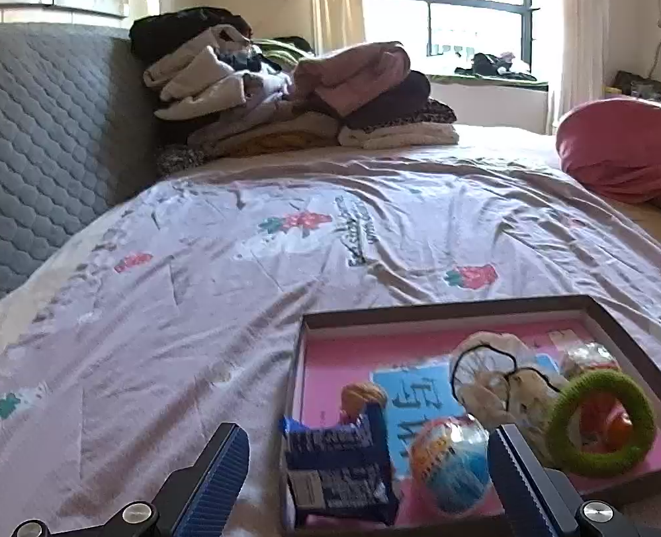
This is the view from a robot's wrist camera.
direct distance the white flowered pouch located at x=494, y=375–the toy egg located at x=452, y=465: 8.6 cm
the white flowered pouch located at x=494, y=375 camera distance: 25.4 cm
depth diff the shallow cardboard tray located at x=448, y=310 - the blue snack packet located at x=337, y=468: 18.8 cm
